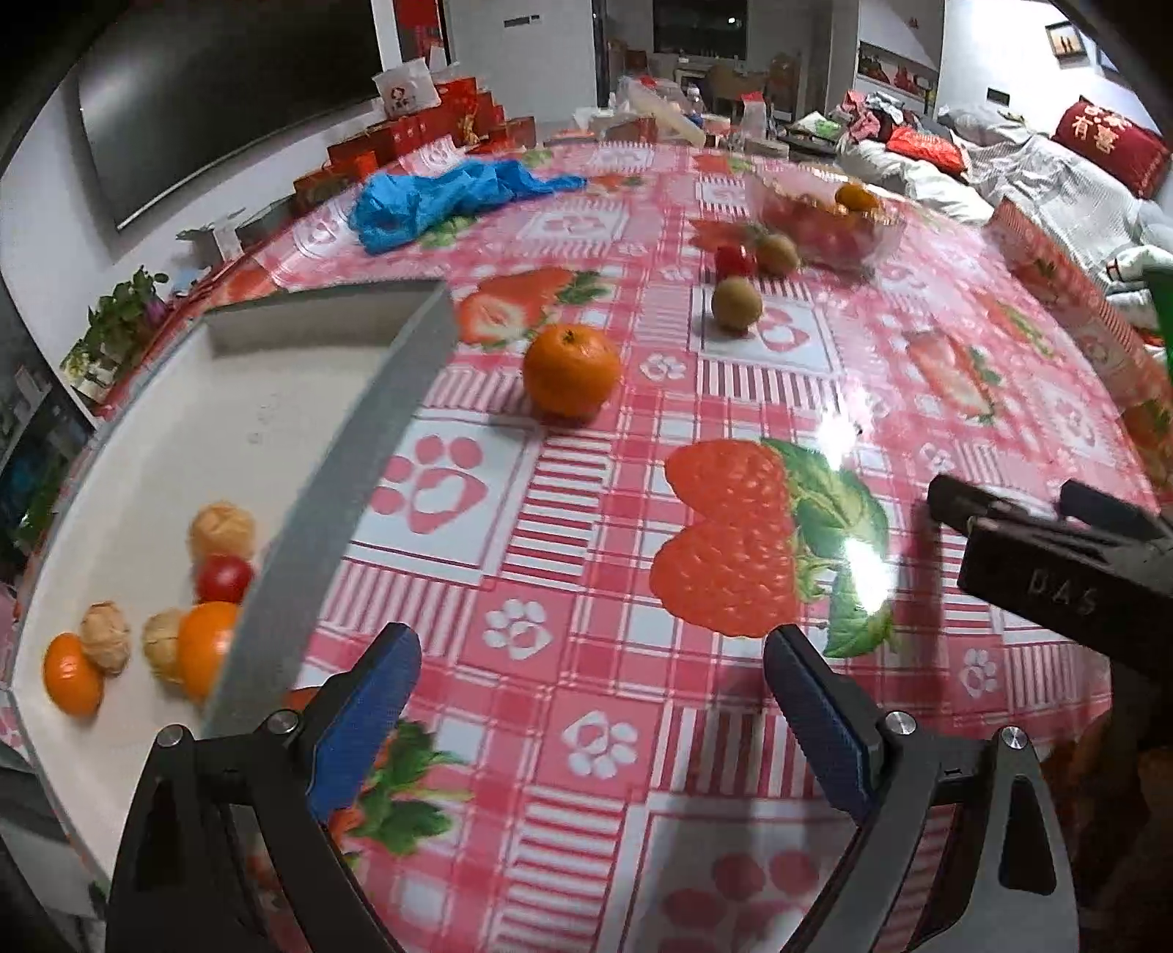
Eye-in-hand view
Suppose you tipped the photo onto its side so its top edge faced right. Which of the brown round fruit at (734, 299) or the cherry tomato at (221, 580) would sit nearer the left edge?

The cherry tomato.

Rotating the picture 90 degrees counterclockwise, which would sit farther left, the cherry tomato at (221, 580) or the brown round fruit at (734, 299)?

The brown round fruit.

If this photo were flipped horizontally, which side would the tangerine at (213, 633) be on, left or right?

Right.

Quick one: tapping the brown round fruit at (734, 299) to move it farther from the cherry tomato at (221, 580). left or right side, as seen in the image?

Left.

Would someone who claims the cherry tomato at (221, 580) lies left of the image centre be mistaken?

No.

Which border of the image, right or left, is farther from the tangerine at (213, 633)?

Right.

